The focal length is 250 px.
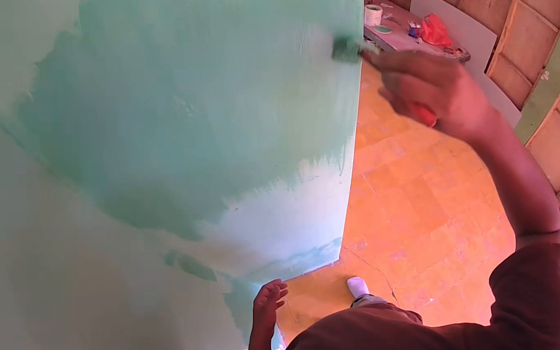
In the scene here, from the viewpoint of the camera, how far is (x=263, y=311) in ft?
1.569

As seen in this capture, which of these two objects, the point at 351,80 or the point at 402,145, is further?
the point at 402,145

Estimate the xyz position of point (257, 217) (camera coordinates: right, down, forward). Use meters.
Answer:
(-0.055, 0.105, 0.613)

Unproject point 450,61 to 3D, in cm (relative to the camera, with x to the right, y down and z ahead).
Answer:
(15.2, -10.3, 17.2)

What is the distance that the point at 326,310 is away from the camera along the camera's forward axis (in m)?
1.293

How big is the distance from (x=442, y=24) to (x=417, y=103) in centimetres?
270.3

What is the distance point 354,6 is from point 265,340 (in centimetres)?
61.7

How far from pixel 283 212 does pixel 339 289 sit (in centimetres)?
99.0

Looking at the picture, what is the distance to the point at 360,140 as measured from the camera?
1.882 meters

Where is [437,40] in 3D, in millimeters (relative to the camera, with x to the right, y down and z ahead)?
(1472, -1284, 1788)

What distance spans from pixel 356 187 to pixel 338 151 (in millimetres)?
1295

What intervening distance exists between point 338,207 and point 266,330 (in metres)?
0.419

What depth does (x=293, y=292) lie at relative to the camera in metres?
1.371

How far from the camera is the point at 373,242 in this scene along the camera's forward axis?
1493mm

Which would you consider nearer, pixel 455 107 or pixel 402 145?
pixel 455 107

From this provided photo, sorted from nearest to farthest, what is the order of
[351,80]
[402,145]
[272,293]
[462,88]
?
[462,88] → [351,80] → [272,293] → [402,145]

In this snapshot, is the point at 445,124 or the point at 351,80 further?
the point at 351,80

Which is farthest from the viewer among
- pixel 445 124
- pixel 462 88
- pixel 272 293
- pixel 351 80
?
pixel 272 293

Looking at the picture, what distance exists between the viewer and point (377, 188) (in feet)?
5.570

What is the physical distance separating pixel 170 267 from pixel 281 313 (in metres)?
0.929

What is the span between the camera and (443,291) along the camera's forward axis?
1181 mm

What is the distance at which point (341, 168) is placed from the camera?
0.557 m

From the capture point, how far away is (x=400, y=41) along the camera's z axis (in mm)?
1965
